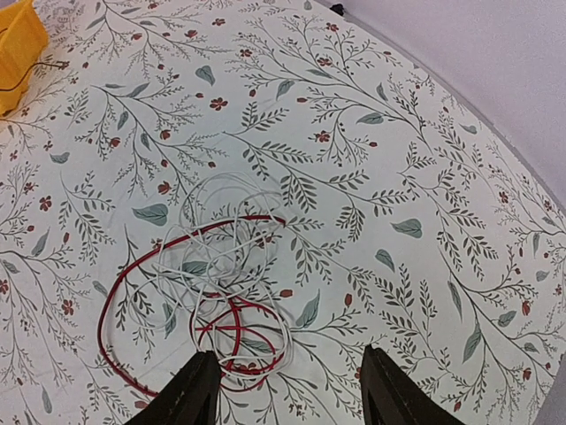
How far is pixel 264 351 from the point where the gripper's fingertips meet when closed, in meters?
0.13

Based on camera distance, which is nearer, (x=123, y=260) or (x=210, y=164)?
(x=123, y=260)

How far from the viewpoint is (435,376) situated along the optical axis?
21.4 centimetres

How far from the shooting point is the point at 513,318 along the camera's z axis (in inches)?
9.30

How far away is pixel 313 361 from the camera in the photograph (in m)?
0.21

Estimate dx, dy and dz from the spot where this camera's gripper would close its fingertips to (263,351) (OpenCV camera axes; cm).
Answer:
(-1.7, 5.4, 11.9)

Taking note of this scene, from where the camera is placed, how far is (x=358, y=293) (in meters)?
0.23

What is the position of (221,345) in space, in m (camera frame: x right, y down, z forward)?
(-0.048, 0.103, 0.210)

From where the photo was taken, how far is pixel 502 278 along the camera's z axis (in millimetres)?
250

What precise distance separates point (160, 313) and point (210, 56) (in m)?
0.27

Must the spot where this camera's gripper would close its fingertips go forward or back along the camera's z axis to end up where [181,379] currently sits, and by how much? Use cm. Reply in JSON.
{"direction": "back", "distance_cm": 2.0}

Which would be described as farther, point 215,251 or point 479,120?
point 479,120

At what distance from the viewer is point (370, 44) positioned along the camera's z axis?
33.7 cm

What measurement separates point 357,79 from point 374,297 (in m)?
0.23

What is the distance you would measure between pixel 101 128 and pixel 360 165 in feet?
0.86

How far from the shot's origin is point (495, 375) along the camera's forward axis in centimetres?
21.5

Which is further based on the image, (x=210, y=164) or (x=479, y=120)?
(x=479, y=120)

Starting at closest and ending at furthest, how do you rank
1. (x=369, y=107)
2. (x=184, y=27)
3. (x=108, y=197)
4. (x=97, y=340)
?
(x=97, y=340) → (x=108, y=197) → (x=369, y=107) → (x=184, y=27)

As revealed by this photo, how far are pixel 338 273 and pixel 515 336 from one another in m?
0.21

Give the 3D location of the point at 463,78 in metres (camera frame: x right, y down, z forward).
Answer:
(0.239, -0.176, 0.326)

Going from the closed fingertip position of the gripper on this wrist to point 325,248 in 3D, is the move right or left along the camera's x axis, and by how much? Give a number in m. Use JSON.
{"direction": "right", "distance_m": 0.033}

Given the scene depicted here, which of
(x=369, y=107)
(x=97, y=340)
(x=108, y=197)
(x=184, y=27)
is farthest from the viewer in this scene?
(x=184, y=27)

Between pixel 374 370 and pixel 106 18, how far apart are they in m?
0.50

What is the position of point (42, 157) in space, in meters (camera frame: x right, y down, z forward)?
(-0.257, -0.056, 0.244)

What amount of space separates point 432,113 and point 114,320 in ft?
1.25

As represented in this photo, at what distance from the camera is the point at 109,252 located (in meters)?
0.22

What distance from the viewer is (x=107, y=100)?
0.896ft
